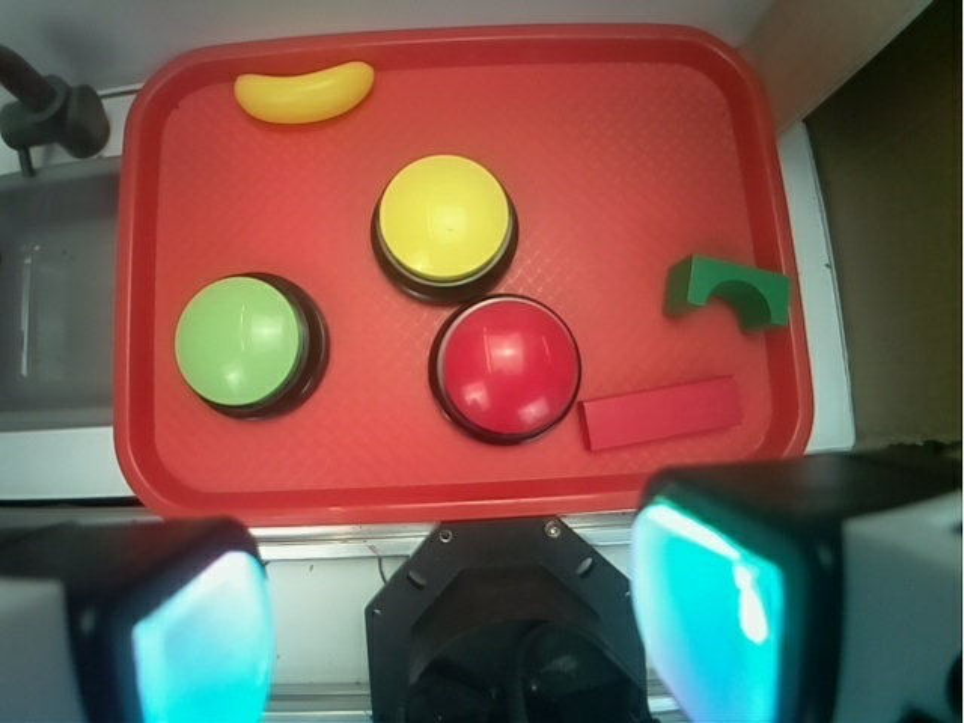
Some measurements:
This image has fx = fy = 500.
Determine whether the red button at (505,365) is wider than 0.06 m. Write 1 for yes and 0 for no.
1
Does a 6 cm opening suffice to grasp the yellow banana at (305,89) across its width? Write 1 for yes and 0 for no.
1
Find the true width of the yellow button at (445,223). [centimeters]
I'd put it at 7.1 cm.
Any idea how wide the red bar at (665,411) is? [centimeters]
3.0 cm
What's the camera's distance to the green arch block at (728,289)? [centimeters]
The depth is 29.0 cm.
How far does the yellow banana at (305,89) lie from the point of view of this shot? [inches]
Its depth is about 11.5 in.
